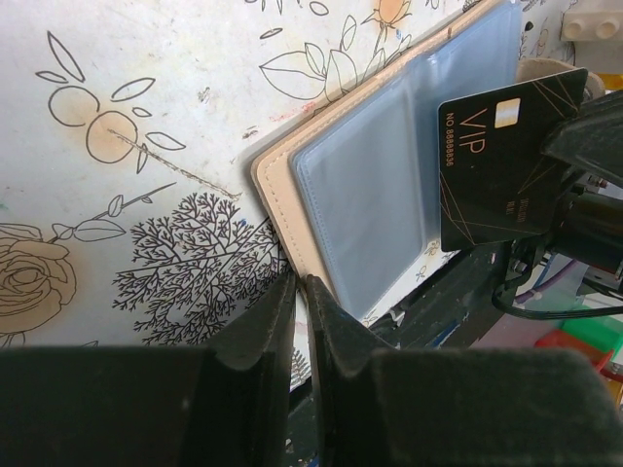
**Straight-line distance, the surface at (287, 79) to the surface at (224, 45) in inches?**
0.9 inches.

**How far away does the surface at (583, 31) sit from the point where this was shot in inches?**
8.4 inches.

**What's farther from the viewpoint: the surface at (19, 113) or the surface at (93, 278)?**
The surface at (93, 278).

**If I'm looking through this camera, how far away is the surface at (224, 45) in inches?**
3.9 inches.

